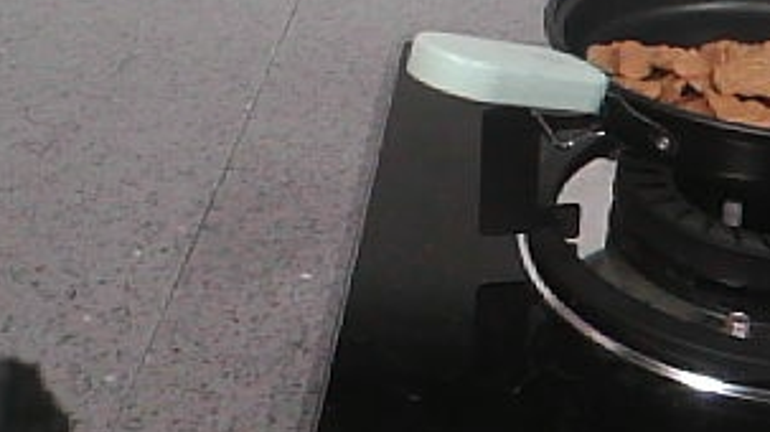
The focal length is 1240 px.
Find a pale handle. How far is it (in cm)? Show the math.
Pixel: (479, 67)
Opposite edges: (407, 59), (606, 87)
Span in the image = √((606 − 407)² + (87 − 59)²) = 201 px
Physical span ≈ 5.7 cm
Distance from the camera = focal length × physical span ÷ span in the image = 1240 × 5.7 ÷ 201 = 35.2 cm
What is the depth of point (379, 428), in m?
0.373
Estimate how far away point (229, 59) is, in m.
0.590
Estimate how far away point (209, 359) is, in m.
0.402
